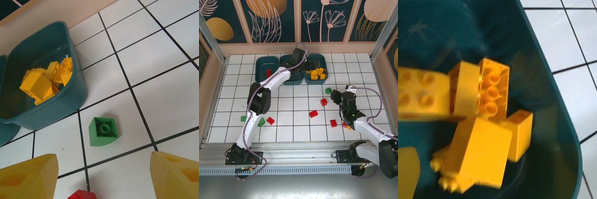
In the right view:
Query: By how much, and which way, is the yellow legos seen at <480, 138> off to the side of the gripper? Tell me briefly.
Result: Should be 2.0cm left.
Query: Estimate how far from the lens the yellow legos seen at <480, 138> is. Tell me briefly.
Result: Somewhere near 14.8cm.
